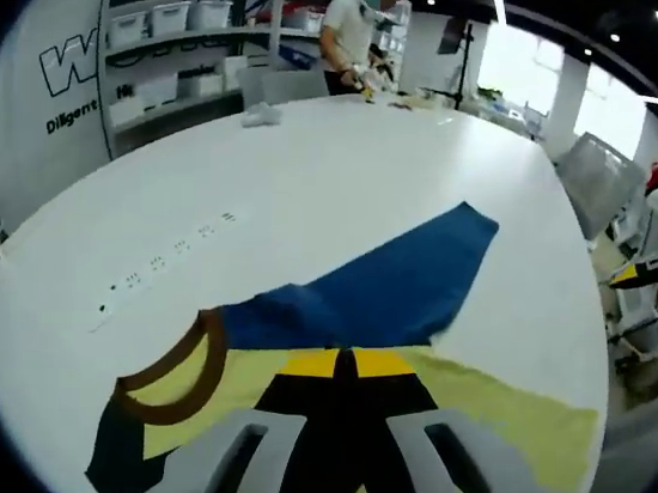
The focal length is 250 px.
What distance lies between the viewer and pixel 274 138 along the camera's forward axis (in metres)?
0.617

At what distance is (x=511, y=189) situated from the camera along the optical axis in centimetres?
50.2

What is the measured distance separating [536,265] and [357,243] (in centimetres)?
29.4

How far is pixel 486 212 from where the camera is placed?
16.08 inches

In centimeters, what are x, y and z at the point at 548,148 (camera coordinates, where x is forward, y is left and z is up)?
(331.8, -428.3, 188.4)

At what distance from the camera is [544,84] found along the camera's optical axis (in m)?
2.754

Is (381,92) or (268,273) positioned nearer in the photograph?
(268,273)

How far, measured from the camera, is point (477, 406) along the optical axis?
0.543 feet

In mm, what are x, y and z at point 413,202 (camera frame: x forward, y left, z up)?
(411, -143, 74)

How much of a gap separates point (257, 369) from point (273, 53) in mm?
2421

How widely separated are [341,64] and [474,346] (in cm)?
139.6

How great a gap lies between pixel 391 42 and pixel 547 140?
3.530 m

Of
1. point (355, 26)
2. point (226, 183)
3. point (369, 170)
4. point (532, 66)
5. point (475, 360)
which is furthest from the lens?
point (532, 66)

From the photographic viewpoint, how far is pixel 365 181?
0.457 meters

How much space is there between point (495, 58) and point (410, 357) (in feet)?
18.884

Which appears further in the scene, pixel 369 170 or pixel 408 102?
pixel 408 102

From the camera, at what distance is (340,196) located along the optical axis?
0.410m

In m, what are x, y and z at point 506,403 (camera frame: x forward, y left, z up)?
(0.161, -0.162, -0.153)

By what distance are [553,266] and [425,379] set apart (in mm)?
320

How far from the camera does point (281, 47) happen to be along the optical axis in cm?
235.7

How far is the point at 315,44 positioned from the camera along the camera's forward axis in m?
2.607

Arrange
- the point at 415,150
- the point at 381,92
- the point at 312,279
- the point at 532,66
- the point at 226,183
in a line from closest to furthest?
the point at 312,279
the point at 226,183
the point at 415,150
the point at 381,92
the point at 532,66

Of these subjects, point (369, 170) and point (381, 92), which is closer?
point (369, 170)
